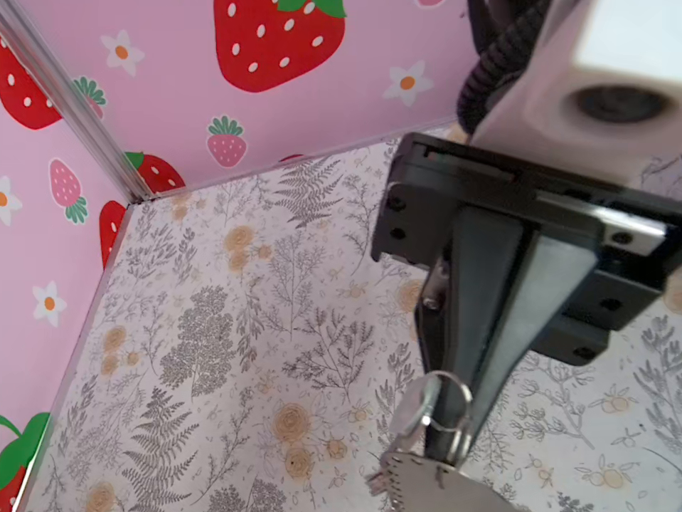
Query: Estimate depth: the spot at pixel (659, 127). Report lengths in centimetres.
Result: 13
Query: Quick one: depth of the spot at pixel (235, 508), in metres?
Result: 0.44
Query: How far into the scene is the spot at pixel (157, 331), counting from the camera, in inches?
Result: 24
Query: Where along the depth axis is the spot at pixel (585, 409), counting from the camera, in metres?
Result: 0.43
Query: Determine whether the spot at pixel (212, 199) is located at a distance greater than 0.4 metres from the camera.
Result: Yes.
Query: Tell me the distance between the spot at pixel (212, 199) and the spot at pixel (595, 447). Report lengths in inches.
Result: 22
